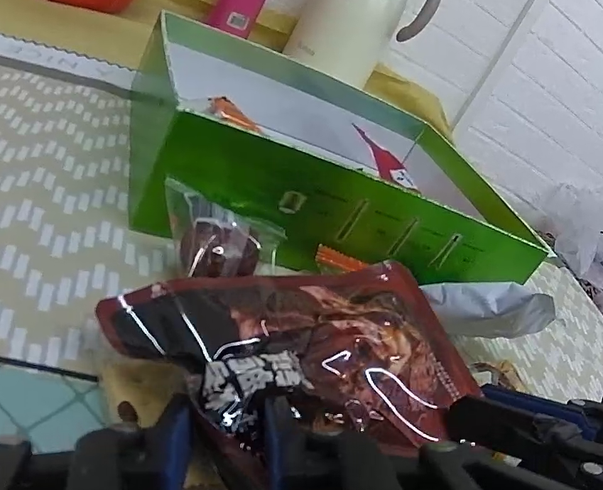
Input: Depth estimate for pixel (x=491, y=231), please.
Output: Depth: 0.324 m.
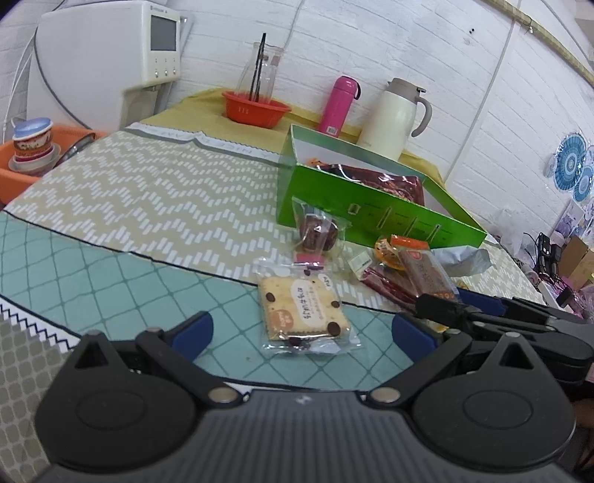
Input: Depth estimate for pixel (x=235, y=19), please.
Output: Depth: 0.574 m.
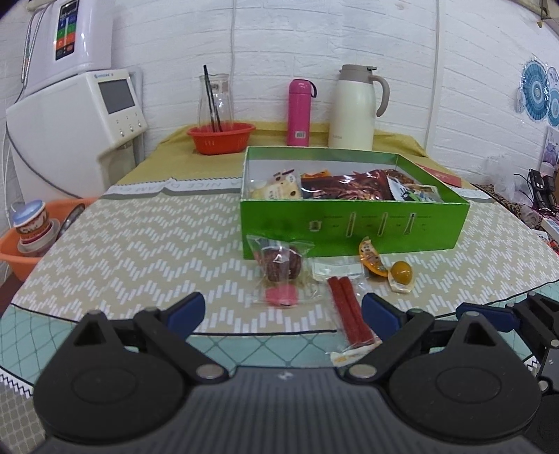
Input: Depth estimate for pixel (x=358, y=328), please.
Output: Depth: 0.195 m.
